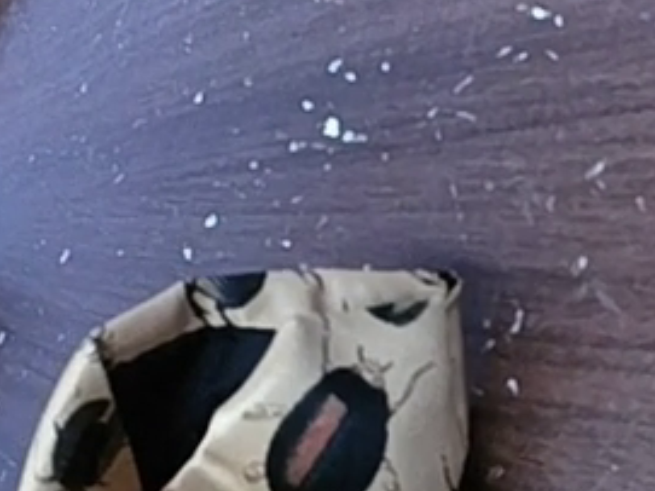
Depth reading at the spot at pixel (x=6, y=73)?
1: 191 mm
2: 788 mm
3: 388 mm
3

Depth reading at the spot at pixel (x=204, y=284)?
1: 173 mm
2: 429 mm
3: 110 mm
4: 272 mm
3

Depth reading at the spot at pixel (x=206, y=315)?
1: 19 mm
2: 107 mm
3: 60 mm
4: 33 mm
2

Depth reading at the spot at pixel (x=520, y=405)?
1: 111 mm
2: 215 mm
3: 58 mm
1

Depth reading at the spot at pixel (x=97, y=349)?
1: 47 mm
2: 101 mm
2

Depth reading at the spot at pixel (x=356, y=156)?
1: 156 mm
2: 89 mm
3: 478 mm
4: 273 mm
1

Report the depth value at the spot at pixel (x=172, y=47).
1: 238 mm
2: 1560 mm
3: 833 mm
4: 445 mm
1

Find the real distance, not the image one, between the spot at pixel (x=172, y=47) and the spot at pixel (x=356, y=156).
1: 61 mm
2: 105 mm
2

